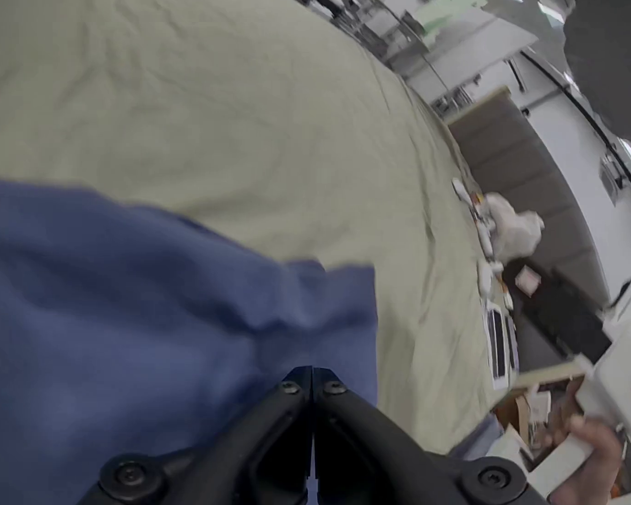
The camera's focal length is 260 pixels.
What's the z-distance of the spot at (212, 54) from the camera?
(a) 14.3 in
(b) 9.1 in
(b) 9.1 in
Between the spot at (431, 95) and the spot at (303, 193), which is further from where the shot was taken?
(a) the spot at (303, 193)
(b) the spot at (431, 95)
(b) the spot at (431, 95)
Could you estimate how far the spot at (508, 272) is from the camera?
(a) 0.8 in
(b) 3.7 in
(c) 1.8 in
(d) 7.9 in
(d) 7.9 in
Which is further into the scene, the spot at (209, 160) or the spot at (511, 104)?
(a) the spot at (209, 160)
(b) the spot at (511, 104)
(b) the spot at (511, 104)
